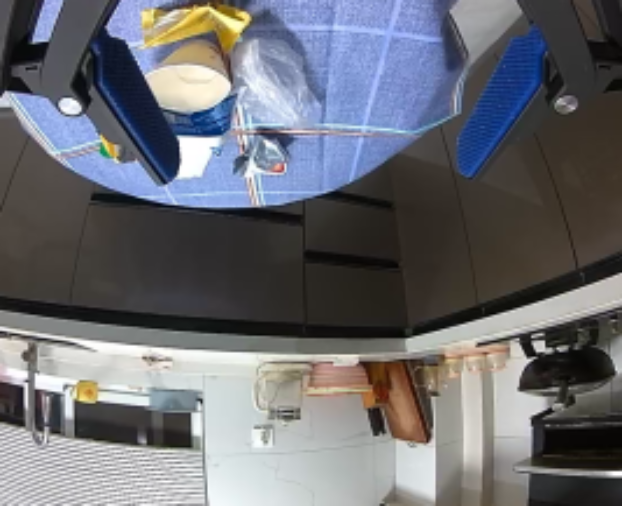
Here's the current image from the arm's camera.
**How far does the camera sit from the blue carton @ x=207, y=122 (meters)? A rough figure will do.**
about 0.31 meters

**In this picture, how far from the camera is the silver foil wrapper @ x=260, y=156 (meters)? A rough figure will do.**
about 0.44 meters

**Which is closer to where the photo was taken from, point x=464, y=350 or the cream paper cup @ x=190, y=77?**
the cream paper cup @ x=190, y=77

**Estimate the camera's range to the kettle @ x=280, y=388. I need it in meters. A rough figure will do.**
about 1.31 meters

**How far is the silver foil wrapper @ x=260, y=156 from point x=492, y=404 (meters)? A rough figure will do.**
about 1.44 meters

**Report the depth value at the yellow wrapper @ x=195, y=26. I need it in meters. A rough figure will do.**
about 0.26 meters

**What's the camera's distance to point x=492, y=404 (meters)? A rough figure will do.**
about 1.27 meters

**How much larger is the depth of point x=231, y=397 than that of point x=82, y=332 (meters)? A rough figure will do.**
about 0.62 meters

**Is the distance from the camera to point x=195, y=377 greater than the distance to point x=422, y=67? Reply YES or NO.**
YES

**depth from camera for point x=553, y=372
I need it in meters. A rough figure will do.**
about 0.73 meters

